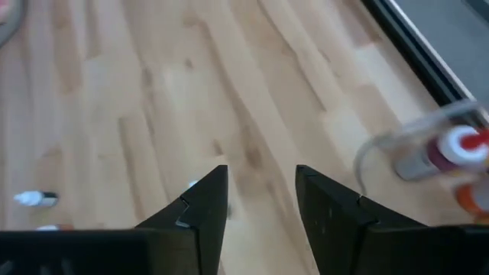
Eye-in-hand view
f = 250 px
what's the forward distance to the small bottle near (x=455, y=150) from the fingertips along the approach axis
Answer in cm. 8.3 cm
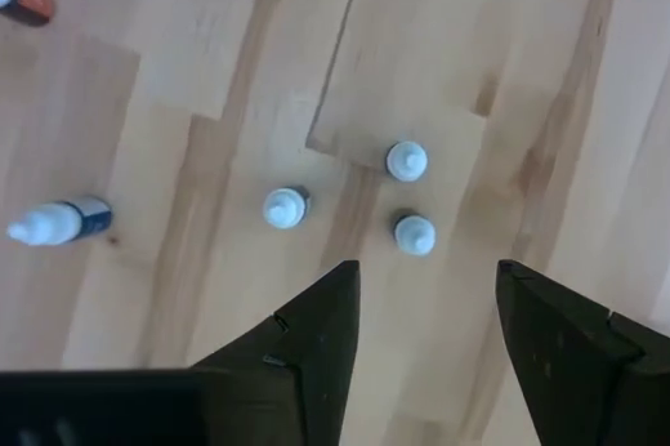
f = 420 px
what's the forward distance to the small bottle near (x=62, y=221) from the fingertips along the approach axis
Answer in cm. 6.7 cm
